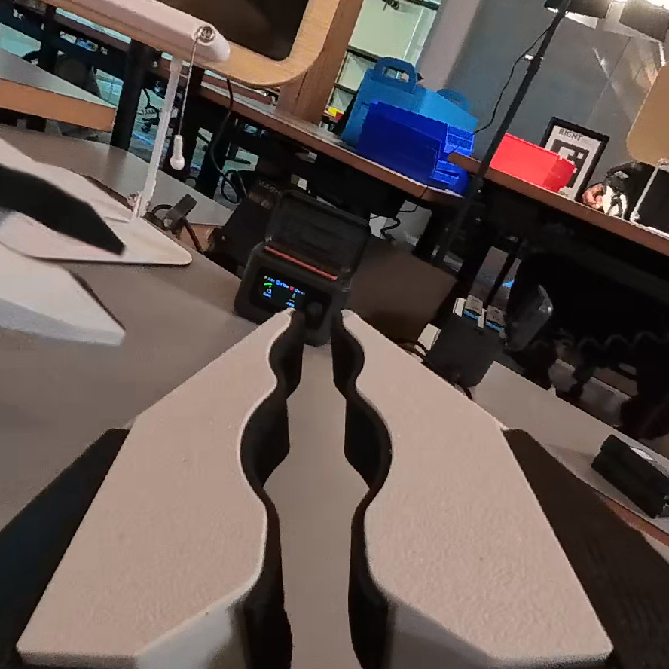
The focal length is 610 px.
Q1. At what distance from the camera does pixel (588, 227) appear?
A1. 163.5 cm

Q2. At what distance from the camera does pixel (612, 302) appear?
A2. 165.0 cm

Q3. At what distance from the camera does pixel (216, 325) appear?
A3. 41.3 cm

